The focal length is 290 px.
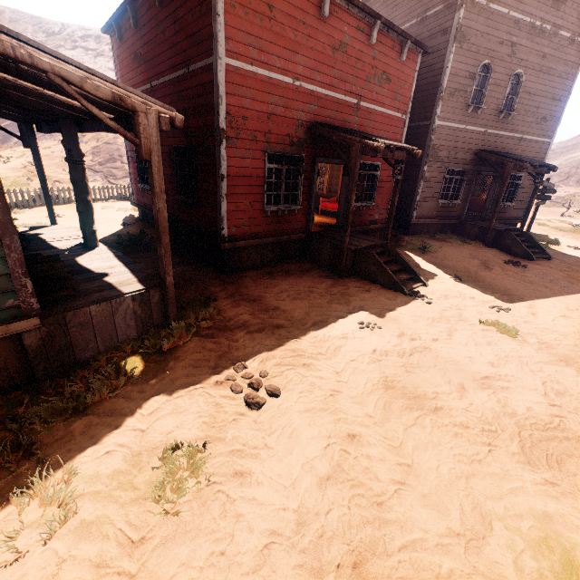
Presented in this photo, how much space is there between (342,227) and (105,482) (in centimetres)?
953

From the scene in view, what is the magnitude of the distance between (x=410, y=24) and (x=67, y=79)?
15.4 meters

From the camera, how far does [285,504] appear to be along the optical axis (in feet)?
9.28

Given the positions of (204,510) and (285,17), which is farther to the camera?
(285,17)

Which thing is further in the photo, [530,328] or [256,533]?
[530,328]

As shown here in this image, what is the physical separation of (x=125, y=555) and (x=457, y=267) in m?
10.8

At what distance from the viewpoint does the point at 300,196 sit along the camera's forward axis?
8883 mm

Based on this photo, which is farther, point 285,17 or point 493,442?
point 285,17

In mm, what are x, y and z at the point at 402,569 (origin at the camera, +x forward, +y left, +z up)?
(2449, -953, -2361)

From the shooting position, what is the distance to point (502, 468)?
10.9 ft

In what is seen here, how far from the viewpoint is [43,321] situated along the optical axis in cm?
391

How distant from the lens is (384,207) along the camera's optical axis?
12.2m

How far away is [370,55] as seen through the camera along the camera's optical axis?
29.1 feet

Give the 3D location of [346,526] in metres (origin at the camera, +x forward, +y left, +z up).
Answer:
(2.71, -0.53, -2.20)

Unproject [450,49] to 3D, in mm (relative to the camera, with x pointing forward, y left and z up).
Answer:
(11070, -6141, 9185)

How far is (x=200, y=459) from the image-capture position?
3115 millimetres

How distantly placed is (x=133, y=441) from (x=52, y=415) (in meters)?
1.19

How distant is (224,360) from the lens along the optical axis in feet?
15.5

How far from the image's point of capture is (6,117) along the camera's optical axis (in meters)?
7.18

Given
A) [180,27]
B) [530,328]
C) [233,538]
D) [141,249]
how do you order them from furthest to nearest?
[141,249]
[180,27]
[530,328]
[233,538]

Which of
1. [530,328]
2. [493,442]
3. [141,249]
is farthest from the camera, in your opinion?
[141,249]

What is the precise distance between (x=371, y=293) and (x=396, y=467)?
16.1 feet

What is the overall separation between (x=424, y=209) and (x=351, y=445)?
12.9m
